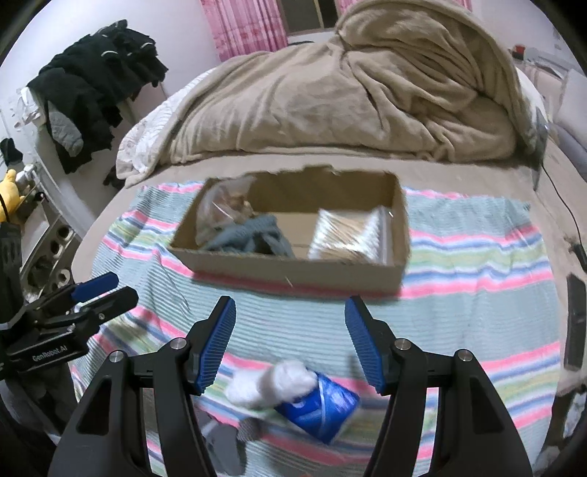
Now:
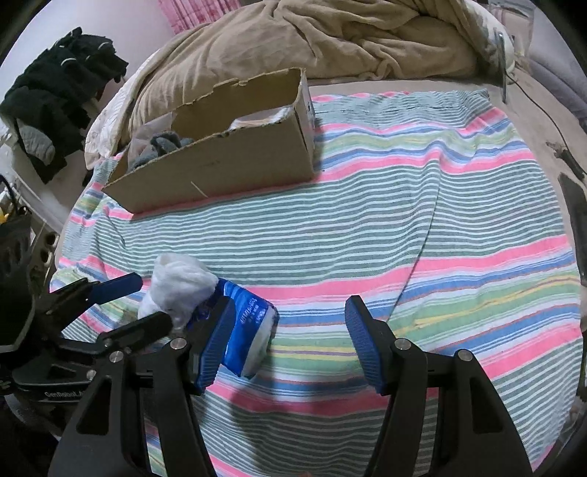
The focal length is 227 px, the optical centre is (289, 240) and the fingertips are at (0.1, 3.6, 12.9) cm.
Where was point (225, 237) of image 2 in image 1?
[319, 336]
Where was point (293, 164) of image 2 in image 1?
[387, 286]
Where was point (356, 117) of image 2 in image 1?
[423, 221]
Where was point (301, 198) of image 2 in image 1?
[387, 312]
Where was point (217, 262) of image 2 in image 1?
[309, 356]
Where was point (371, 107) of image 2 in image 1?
[436, 210]
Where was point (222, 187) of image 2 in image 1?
[311, 283]
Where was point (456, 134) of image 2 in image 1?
[499, 248]
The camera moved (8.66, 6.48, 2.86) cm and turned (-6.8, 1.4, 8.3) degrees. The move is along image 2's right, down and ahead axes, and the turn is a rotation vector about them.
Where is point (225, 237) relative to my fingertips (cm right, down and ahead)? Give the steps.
Same point in image 1: (319, 336)
Lens distortion: small
Corrected for the turn = (319, 336) rotated by (6.8, -1.4, -8.3) degrees = (323, 301)
Shift in x = 323 - 225 = 98 px
Pixels from centre = 323 - 289 = 34 px
Depth = (focal length * move right - pixels from centre * move ahead) / shift = (227 * 8.66 - 34 * 2.86) / 98 = (1965.82 - 97.24) / 98 = 1868.58 / 98 = 19.1 cm
Right of the camera: about -5.6 cm
Down from the camera: about -0.3 cm
From the fingertips = (right, down, depth) - fingertips = (-5.6, -0.3, 19.1) - (0.1, 3.6, 12.9) = (-5.7, -3.9, 6.2) cm
Is that point where the fingertips would close? no
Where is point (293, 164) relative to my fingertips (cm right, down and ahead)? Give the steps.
Same point in image 1: (387, 286)
Lens distortion: too large to triangulate
Estimated depth: about 16.9 cm
Right of the camera: about 0.3 cm
Down from the camera: about -5.9 cm
From the fingertips = (right, down, depth) - fingertips = (0.3, -5.9, 16.9) - (0.1, 3.6, 12.9) = (0.2, -9.5, 4.0) cm
Is that point where the fingertips would close? no
